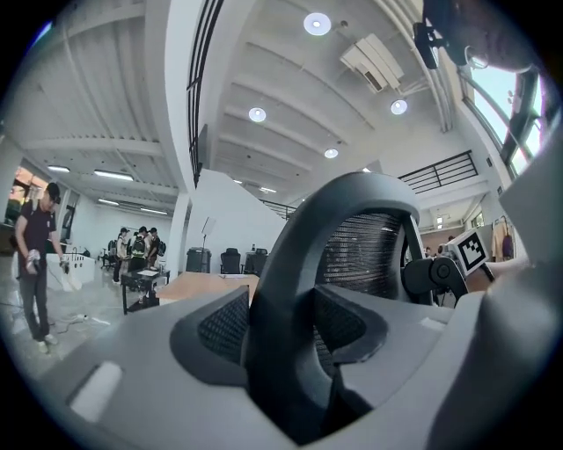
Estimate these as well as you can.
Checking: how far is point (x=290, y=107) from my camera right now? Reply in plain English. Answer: Point (x=290, y=107) has a depth from the camera of 4003 mm.
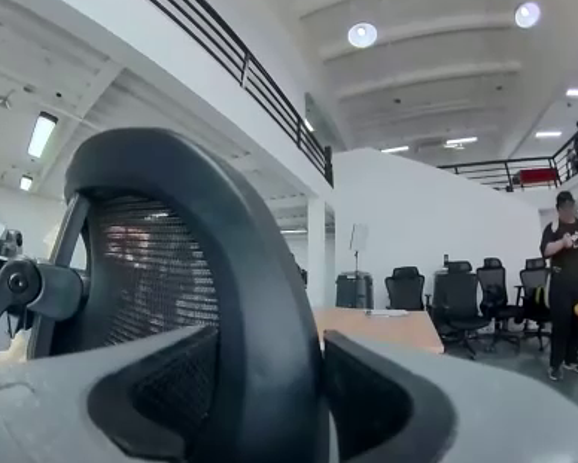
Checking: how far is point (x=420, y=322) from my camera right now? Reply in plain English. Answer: Point (x=420, y=322) has a depth from the camera of 1392 mm.
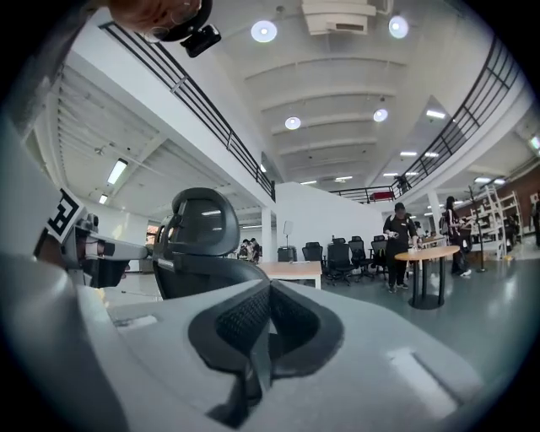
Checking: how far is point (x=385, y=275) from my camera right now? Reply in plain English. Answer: Point (x=385, y=275) has a depth from the camera of 2542 mm.
